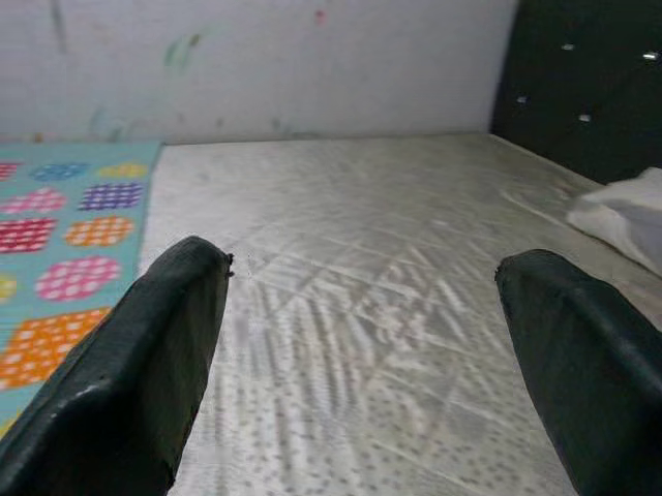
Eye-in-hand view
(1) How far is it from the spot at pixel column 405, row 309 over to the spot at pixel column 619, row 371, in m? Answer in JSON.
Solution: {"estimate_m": 0.629}
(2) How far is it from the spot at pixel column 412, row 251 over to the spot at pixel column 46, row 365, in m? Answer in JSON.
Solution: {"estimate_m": 0.623}
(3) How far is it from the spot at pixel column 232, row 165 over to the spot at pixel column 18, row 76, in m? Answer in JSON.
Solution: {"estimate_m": 0.627}
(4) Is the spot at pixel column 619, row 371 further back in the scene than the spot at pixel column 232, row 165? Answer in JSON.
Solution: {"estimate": false}
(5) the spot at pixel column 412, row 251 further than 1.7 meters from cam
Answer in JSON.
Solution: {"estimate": false}
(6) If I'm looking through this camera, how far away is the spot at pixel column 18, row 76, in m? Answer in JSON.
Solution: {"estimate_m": 1.158}
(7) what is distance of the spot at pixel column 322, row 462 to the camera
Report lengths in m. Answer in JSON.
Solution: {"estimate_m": 0.451}
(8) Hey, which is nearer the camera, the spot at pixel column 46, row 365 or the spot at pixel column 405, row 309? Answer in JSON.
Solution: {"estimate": "spot at pixel column 46, row 365"}
